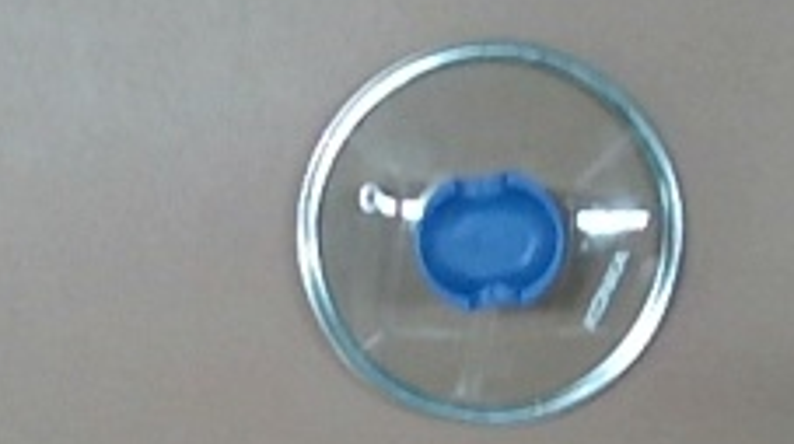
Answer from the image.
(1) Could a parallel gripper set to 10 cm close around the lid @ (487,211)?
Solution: no
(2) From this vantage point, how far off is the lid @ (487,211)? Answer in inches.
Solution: roughly 22.1 in
